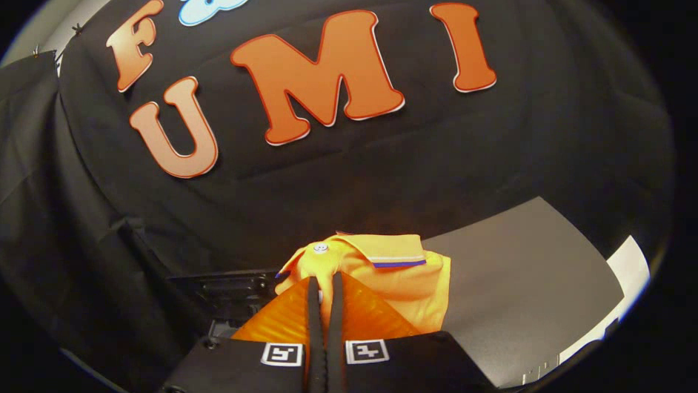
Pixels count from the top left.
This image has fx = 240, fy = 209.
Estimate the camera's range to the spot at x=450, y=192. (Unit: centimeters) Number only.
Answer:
71
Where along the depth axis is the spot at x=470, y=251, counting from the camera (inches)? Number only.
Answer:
24
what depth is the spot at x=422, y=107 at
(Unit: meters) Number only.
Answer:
0.56
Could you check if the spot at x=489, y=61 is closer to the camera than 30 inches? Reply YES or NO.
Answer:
YES
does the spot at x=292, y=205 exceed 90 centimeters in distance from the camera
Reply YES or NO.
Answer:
NO
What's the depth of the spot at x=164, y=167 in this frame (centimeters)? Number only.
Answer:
61
